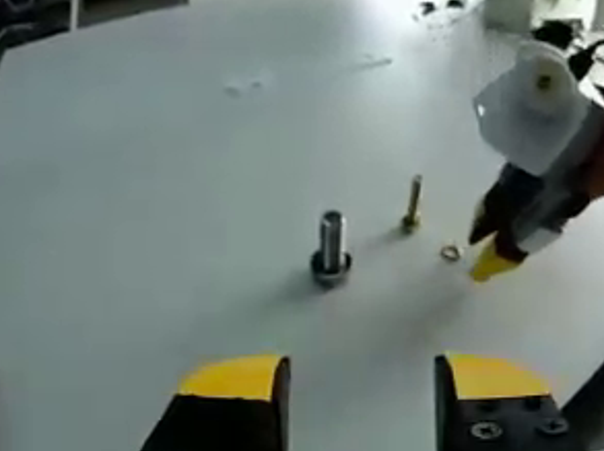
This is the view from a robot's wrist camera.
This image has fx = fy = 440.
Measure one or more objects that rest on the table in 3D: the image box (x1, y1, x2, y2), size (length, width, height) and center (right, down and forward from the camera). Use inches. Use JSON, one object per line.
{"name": "silver metal bolt", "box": [311, 210, 353, 288], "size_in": [1.2, 0.8, 2.5], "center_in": [0.9, 1.0, 13.6]}

